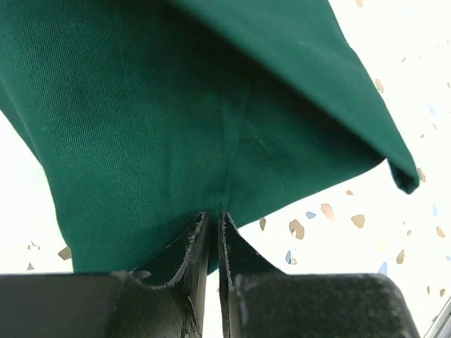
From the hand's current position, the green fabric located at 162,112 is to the left.
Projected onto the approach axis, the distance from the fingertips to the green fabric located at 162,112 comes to 0.06m.
